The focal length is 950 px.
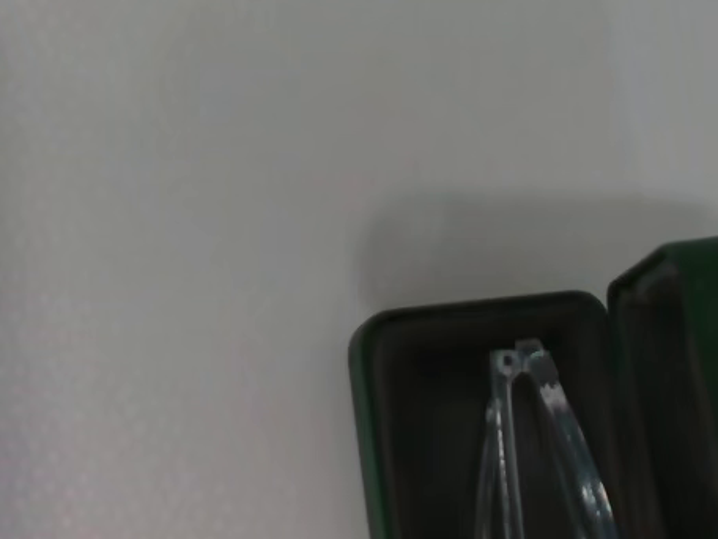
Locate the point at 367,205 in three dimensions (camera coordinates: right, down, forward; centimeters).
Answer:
(0.2, -1.6, 24.4)

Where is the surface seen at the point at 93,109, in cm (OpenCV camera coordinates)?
(-6.4, -3.9, 23.4)

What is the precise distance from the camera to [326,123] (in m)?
0.25

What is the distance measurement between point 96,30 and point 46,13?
12mm

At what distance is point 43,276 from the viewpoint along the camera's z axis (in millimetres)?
224

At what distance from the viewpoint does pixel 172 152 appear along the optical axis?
23.7 cm

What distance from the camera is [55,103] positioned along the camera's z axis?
0.23 meters

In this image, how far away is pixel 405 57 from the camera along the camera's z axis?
0.26 m

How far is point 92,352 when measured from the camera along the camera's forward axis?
0.733 ft

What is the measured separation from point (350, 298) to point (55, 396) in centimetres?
7.1

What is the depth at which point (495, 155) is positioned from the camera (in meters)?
0.26

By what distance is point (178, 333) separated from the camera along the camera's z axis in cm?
22.8

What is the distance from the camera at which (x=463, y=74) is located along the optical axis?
0.848 feet

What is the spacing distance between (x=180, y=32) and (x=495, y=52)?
85 millimetres

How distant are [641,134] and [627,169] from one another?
0.01 m

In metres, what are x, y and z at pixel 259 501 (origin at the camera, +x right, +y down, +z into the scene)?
(-0.023, 0.053, 0.223)

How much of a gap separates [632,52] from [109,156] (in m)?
0.15

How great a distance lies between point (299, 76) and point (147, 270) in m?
0.06
